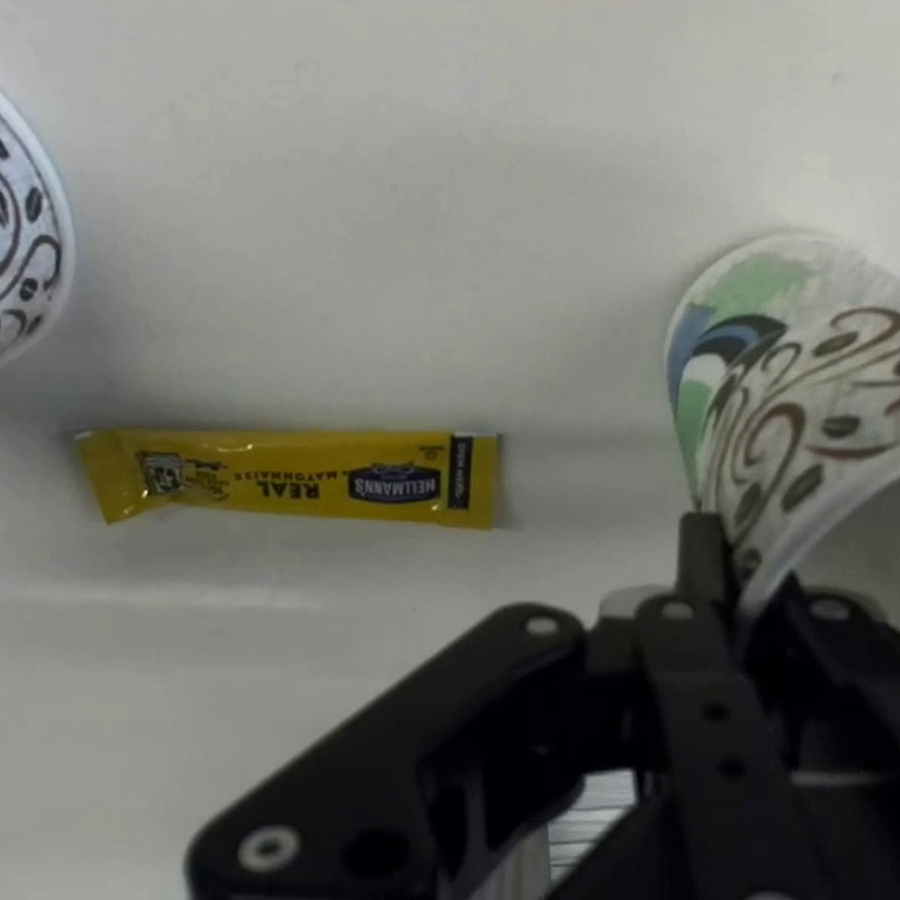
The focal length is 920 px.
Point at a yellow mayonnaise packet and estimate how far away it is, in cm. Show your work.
Location: (286, 474)
Edges: (83, 474), (498, 481)
Apparent span = sqrt((498 - 83)^2 + (481 - 474)^2) = 415 px
Actual span: about 11.3 cm
Depth = focal length * actual span / apparent span = 920 * 11.3 / 415 = 25.1 cm
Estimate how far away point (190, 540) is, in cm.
27.2
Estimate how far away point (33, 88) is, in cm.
20.1
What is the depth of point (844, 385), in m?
0.154
